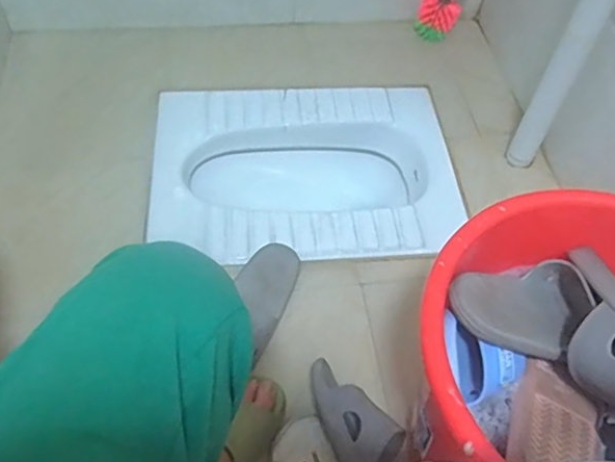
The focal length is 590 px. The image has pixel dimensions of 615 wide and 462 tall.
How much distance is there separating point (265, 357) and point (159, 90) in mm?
575

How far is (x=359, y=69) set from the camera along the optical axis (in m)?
1.30

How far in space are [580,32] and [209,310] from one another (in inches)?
30.94

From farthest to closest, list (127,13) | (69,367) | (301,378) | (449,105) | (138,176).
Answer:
(127,13) > (449,105) > (138,176) > (301,378) > (69,367)

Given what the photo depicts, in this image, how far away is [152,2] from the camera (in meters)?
1.28

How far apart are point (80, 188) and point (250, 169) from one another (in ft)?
1.02

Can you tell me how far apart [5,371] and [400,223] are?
29.02 inches

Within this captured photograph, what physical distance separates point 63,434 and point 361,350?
1.886 ft

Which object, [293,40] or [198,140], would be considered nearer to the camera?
[198,140]

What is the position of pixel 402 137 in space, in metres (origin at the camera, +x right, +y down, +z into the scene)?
(0.186, -0.182, 1.147)

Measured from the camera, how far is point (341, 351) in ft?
2.83

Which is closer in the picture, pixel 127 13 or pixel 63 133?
pixel 63 133

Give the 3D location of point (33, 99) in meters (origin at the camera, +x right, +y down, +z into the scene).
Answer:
(-0.502, -0.241, 1.087)

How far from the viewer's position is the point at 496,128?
3.752 feet

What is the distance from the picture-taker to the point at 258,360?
84.2 centimetres

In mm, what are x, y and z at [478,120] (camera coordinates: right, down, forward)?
(336, -217, 1151)

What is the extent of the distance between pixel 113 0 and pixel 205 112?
37.3 cm

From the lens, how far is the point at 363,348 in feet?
2.84

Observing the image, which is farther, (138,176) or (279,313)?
(138,176)

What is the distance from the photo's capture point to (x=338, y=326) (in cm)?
88.8

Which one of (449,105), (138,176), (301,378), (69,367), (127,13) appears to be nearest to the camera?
(69,367)

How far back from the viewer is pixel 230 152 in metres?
1.13

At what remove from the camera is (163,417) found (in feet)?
1.12
